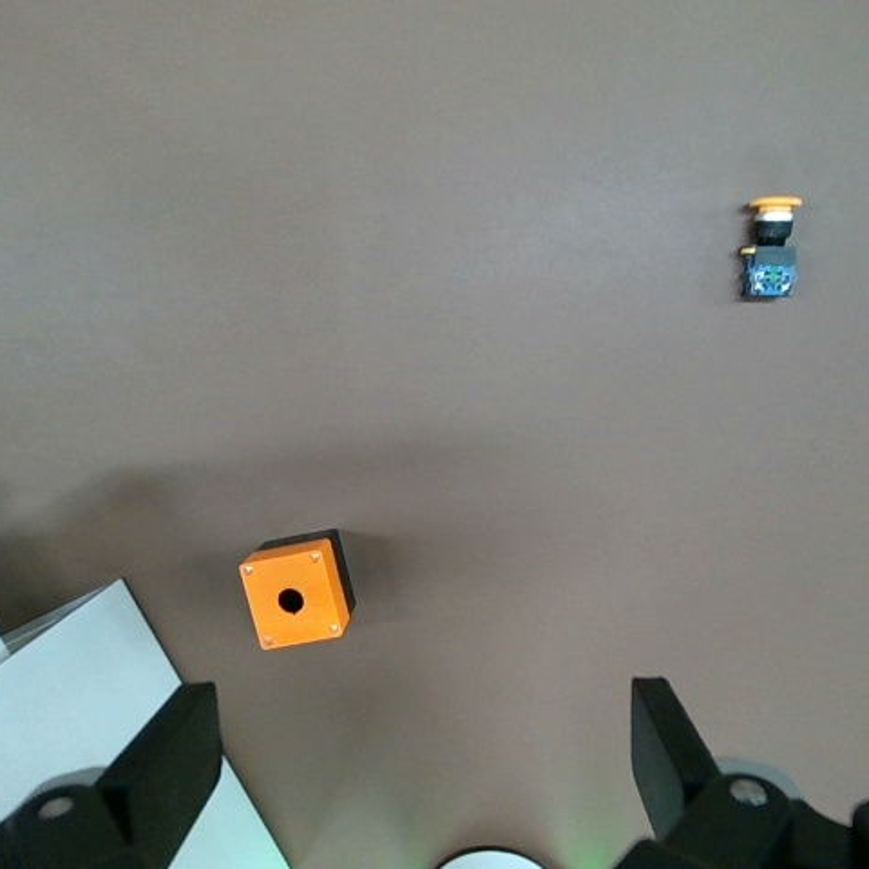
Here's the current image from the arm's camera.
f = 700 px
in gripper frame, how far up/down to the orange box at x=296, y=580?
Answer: down by 10.7 centimeters
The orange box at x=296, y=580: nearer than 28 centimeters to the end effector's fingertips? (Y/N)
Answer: N
